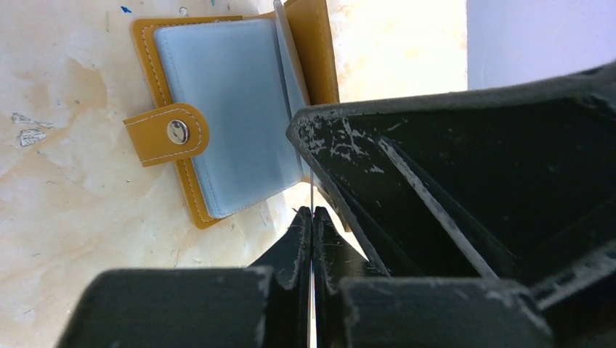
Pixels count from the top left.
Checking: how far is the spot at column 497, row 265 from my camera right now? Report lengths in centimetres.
7.0 centimetres
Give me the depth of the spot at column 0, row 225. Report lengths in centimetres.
11.3 centimetres
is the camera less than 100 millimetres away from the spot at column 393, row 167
Yes
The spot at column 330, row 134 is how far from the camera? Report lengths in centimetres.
9.5 centimetres
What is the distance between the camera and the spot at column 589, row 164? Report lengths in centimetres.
6.1 centimetres
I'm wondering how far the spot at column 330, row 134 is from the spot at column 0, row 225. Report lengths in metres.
0.125 metres
